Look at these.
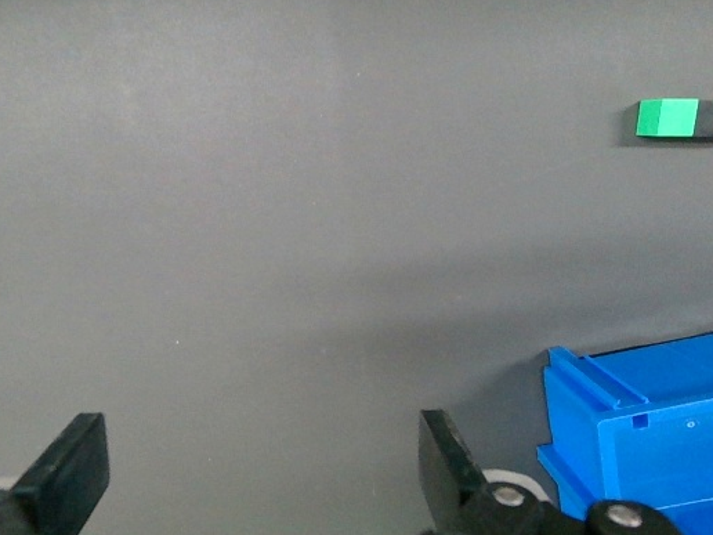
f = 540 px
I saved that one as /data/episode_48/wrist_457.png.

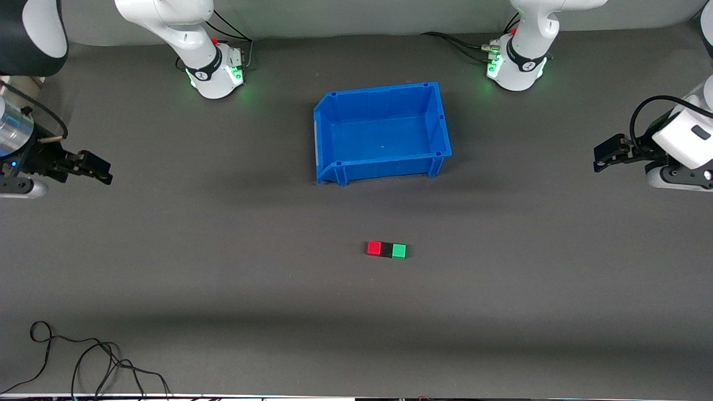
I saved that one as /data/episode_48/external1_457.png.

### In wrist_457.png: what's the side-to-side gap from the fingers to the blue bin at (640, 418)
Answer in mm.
291 mm right

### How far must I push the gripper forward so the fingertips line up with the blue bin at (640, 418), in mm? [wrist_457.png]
265 mm

